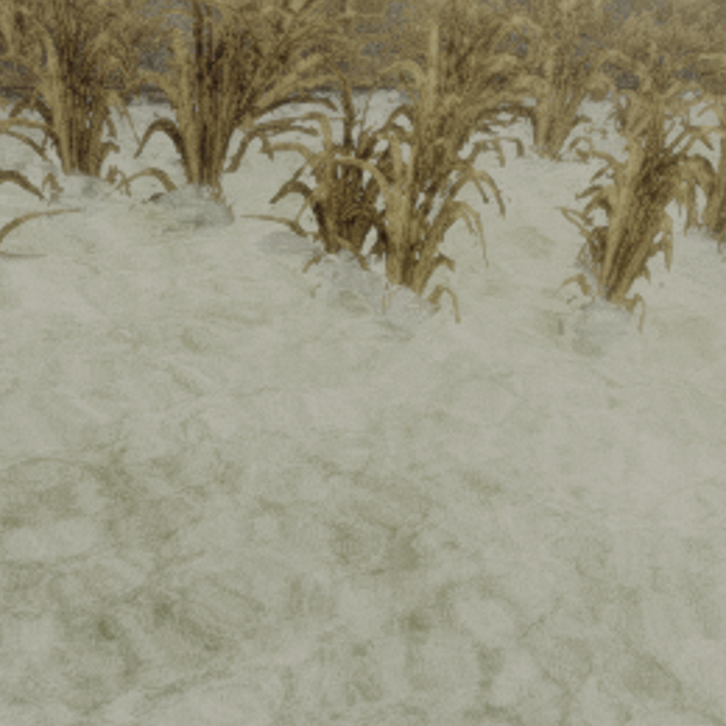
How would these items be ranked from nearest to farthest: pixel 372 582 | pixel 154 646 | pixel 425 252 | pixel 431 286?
pixel 154 646 < pixel 372 582 < pixel 425 252 < pixel 431 286

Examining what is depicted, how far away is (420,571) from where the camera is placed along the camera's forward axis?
14.4ft

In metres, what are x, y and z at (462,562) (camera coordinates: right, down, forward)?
(0.51, 0.92, 4.45)

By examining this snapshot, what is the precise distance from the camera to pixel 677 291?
6.22 metres

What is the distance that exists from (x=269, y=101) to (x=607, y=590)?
133 inches

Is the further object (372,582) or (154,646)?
(372,582)

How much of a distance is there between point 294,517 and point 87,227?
232 cm

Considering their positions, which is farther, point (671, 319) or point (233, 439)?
point (671, 319)

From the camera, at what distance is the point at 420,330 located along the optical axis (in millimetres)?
5610

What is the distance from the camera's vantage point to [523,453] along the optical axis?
4967mm

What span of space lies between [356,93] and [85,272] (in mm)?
2313

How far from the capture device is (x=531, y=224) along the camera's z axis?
6.63 metres

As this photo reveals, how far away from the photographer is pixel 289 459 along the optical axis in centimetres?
480

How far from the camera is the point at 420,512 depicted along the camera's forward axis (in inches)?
182

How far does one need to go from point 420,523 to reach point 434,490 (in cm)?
22

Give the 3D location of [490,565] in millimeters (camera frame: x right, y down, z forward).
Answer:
(640, 945, 4443)

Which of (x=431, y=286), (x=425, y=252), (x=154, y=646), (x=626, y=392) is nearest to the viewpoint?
(x=154, y=646)

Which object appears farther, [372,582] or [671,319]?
[671,319]

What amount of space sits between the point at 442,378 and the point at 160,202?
74.9 inches

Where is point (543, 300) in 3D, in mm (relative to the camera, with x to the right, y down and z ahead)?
(1236, -433, 5968)

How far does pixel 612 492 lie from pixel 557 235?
7.86 ft

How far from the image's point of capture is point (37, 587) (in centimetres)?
422

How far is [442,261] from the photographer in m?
4.67
